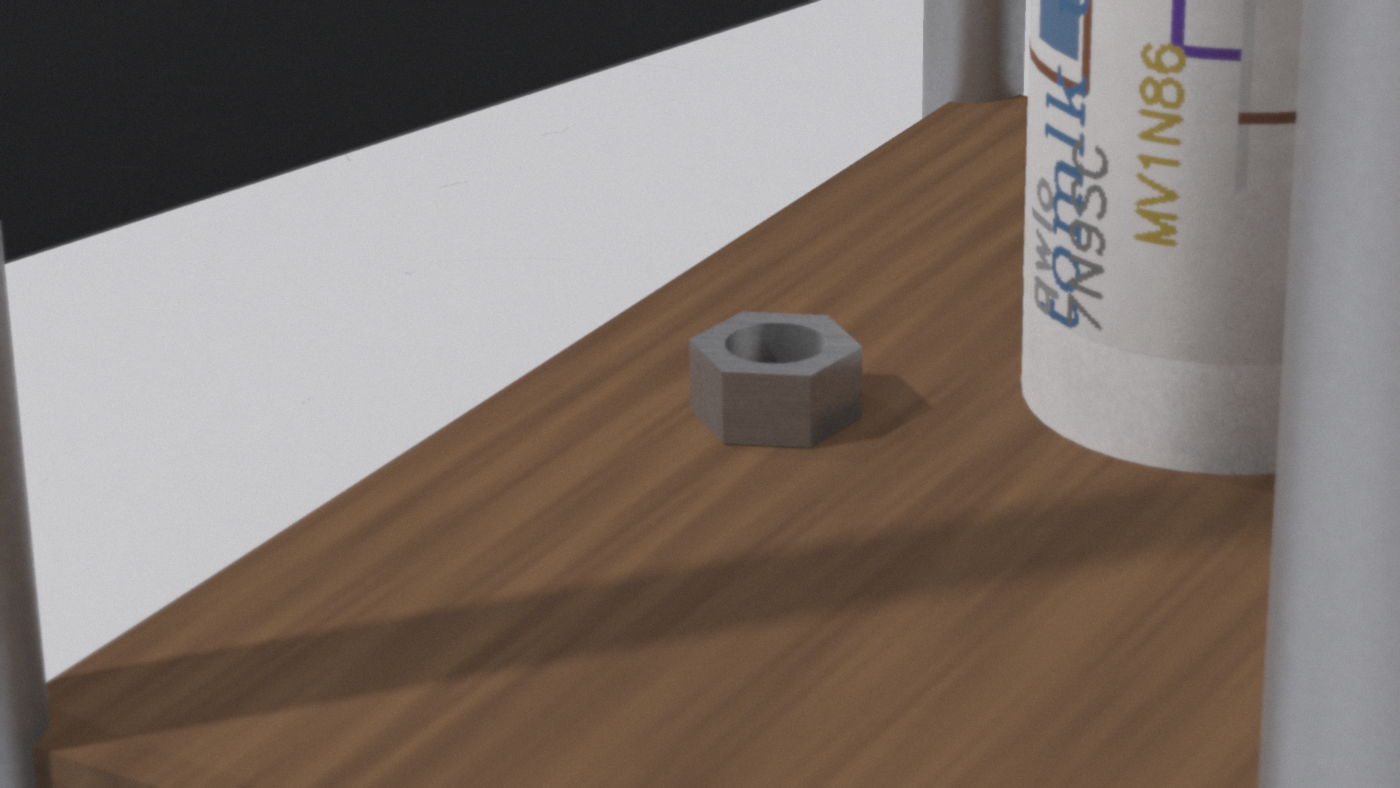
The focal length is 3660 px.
In this image, the depth of the nut at (776, 379) is roughly 18.0in.
Pixel (1329, 481) and the nut at (776, 379) sit about 6.8in from each other.
The straight-line distance between pixel (402, 439) and pixel (141, 352) is 2.0in.
Pixel (197, 281) sits 21.8in from the camera.
In this photo, of pixel (1329, 481) and pixel (402, 439), the more distant one is pixel (402, 439).
The distance between the lens and pixel (1273, 503) is 17.5in.
The estimated distance from pixel (197, 281) to pixel (1273, 503) is 7.3in.
Comparing how far pixel (1112, 539) and pixel (141, 352) are from the camera, the farther is pixel (141, 352).
